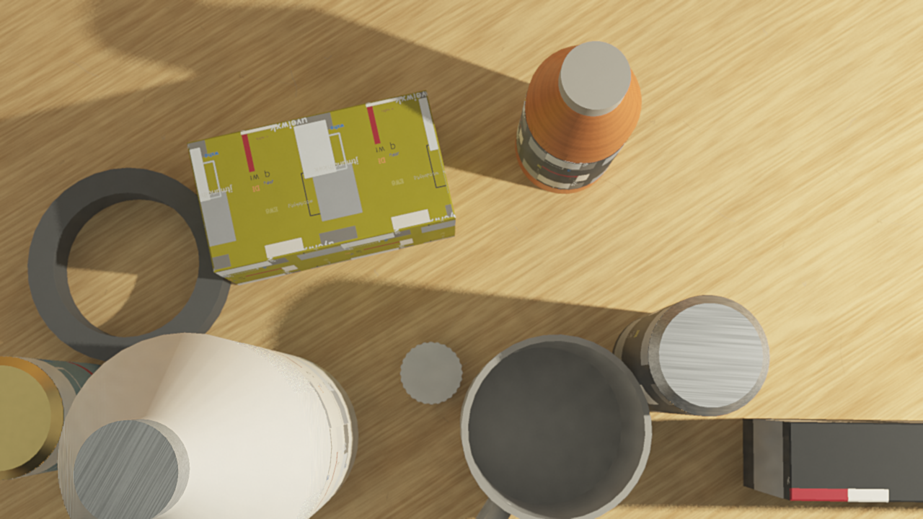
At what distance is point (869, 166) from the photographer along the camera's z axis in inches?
26.99

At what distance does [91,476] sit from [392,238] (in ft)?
0.947

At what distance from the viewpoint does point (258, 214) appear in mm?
604

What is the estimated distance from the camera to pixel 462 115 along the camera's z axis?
27.02 inches

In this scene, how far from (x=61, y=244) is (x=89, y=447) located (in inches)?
12.81

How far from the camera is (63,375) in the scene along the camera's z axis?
56.2 centimetres

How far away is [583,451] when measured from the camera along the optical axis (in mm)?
663

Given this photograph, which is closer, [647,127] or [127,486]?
[127,486]

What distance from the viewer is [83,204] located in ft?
2.148

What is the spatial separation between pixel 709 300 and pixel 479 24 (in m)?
0.231

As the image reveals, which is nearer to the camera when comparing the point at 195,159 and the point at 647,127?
the point at 195,159

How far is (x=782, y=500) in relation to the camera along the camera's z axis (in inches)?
26.20

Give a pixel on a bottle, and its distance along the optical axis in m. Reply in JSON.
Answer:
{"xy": [577, 117], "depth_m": 0.552}

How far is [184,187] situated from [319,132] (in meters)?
0.093

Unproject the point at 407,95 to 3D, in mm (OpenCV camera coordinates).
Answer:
(-26, -80, 611)

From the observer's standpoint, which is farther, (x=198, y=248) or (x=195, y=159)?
(x=198, y=248)

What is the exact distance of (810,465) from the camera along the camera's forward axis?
1.887ft

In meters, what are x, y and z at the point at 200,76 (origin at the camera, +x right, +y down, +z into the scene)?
(-0.144, -0.101, 0.687)
